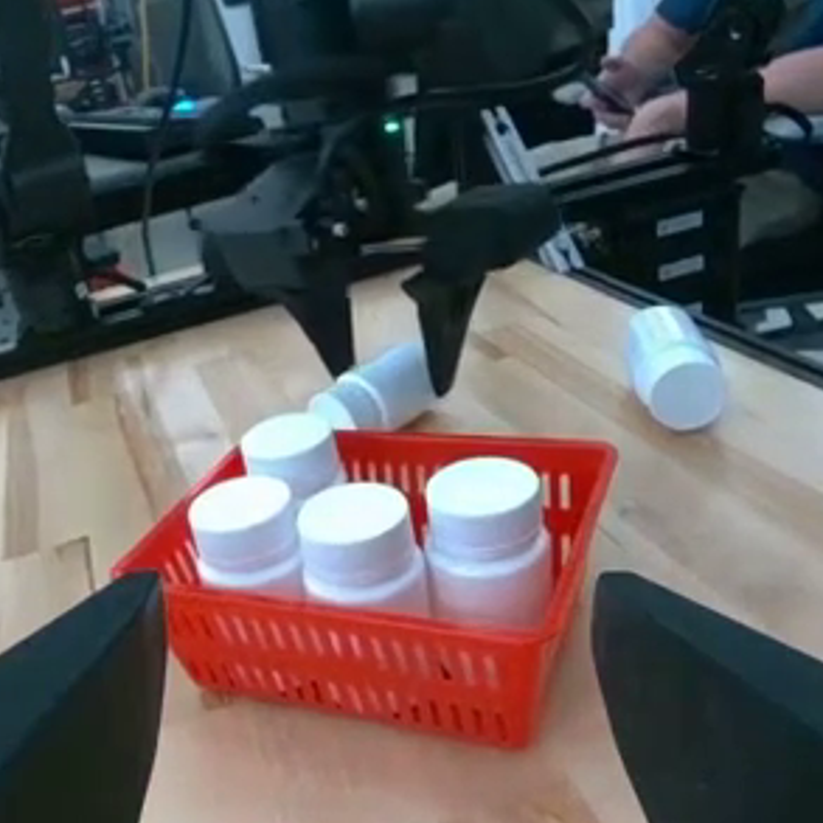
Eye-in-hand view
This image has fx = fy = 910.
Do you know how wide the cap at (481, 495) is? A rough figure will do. ~3 centimeters.
